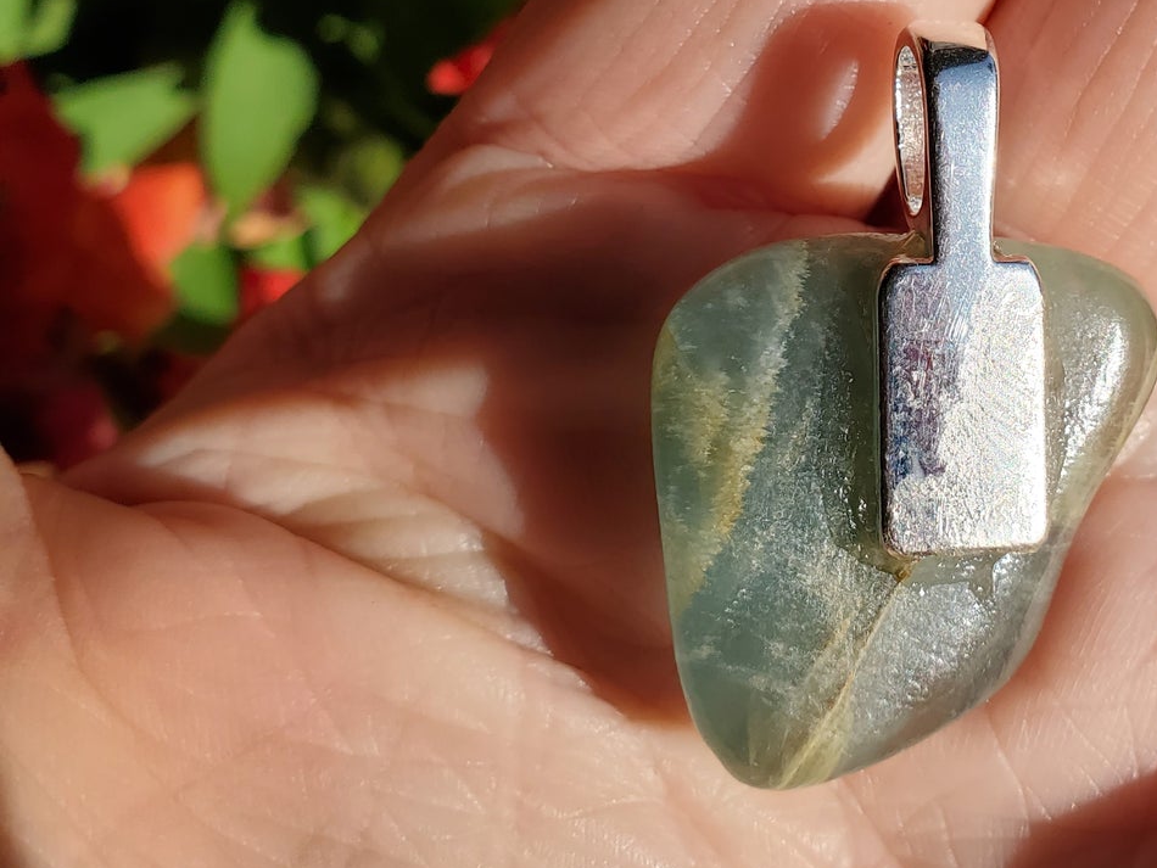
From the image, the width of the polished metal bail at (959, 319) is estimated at 0.8 cm.
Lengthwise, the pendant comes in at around 4.1 cm.
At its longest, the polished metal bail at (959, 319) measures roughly 2.7 cm.
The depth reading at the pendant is 16.8 cm.
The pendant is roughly 2.4 cm across.
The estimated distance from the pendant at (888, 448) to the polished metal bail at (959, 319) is 0.8 cm.
